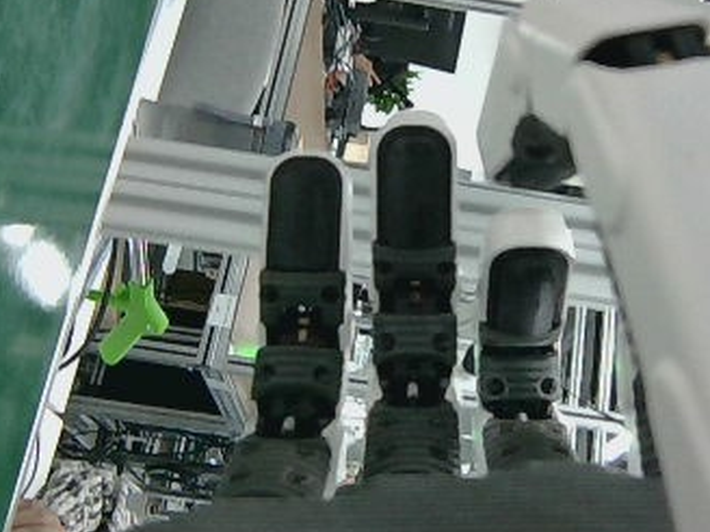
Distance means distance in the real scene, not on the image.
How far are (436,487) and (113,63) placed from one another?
0.31m

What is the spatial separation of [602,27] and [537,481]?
60mm

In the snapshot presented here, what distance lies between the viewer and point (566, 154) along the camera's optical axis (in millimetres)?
150

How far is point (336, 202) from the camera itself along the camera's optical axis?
21.6 centimetres

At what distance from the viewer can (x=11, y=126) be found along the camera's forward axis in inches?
12.20

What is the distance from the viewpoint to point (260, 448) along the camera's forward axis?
7.81 inches

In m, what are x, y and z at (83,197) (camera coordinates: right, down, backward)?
(-0.103, -0.026, -0.393)

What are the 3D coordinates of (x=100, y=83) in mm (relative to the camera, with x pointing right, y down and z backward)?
(-96, -69, -386)

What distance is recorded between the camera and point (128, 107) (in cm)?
43.2

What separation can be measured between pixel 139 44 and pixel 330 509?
33.9cm

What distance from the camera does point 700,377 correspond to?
0.347 ft

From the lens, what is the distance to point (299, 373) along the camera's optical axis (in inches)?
8.20

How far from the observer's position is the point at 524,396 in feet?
0.74

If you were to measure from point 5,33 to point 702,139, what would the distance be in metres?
0.23

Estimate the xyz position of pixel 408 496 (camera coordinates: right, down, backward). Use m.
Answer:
(0.007, 0.028, -0.125)

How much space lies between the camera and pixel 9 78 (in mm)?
302
